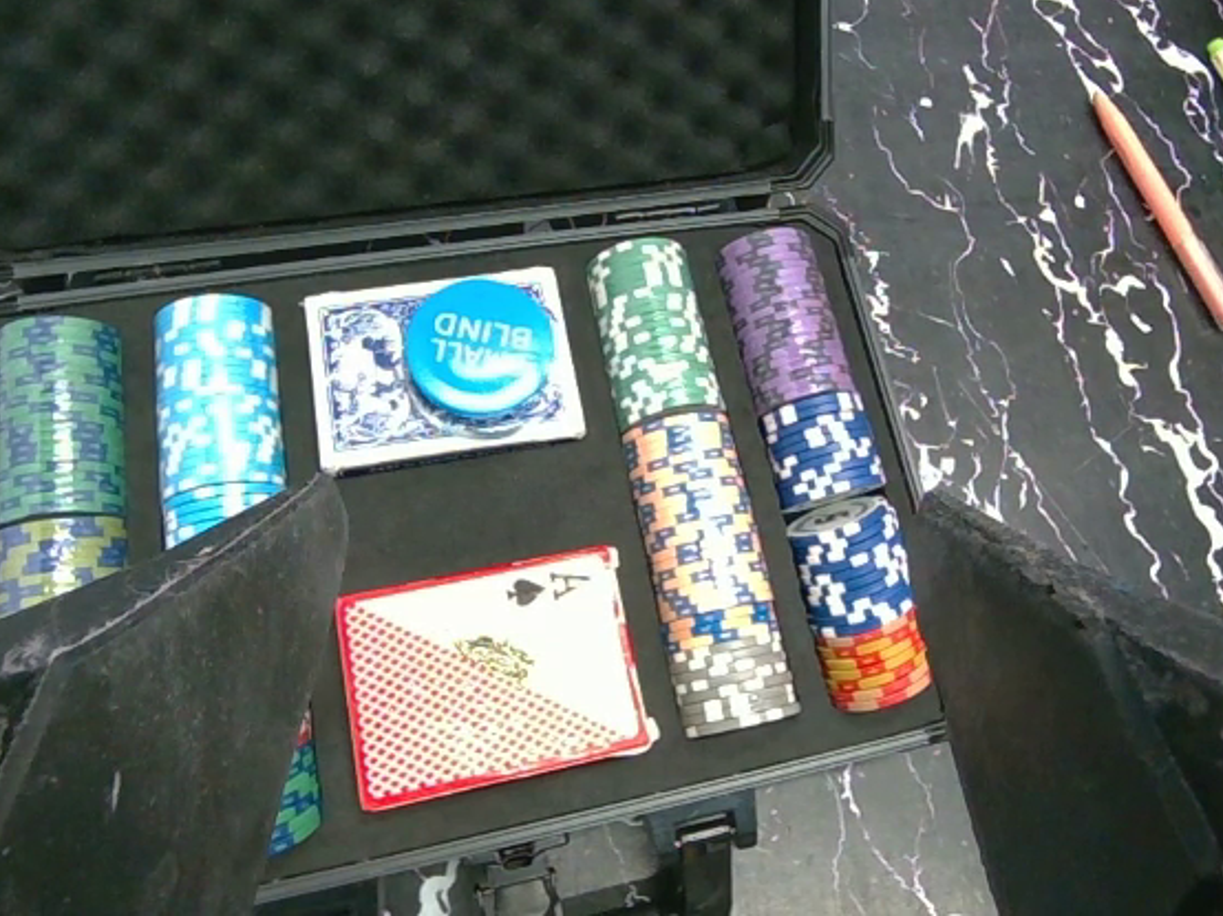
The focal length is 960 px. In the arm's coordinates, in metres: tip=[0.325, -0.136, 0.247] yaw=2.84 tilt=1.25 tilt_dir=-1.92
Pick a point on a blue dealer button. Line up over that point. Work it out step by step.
Blue dealer button: at (477, 341)
Spot straight below the gripper: (545, 641)
Error right in the picture: about -0.027 m
Error up in the picture: about 0.097 m
Picture right, in the arm's axes = (cos(yaw), sin(yaw)) = (cos(2.84), sin(2.84)) = (-0.955, 0.297)
Picture up, in the arm's axes = (-sin(yaw), cos(yaw)) = (-0.297, -0.955)
Move = error right * picture right + error up * picture up = -0.027 * (-0.955, 0.297) + 0.097 * (-0.297, -0.955) = (-0.003, -0.101) m
Goal = tip + move = (0.325, -0.136) + (-0.003, -0.101) = (0.322, -0.237) m
Distance to move = sqrt((-0.003)^2 + (-0.101)^2) = 0.101 m
Lined up to begin with (within 0.02 m)? 0.101 >= 0.02, so no
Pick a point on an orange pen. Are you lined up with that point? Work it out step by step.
Orange pen: at (1193, 254)
Spot straight below the gripper: (545, 641)
Error right in the picture: about 0.310 m
Error up in the picture: about 0.195 m
Picture right, in the arm's axes = (cos(yaw), sin(yaw)) = (cos(2.84), sin(2.84)) = (-0.955, 0.297)
Picture up, in the arm's axes = (-sin(yaw), cos(yaw)) = (-0.297, -0.955)
Move = error right * picture right + error up * picture up = 0.310 * (-0.955, 0.297) + 0.195 * (-0.297, -0.955) = (-0.354, -0.094) m
Goal = tip + move = (0.325, -0.136) + (-0.354, -0.094) = (-0.029, -0.230) m
Distance to move = sqrt((-0.354)^2 + (-0.094)^2) = 0.366 m
Lined up (within 0.02 m)? 0.366 >= 0.02, so no
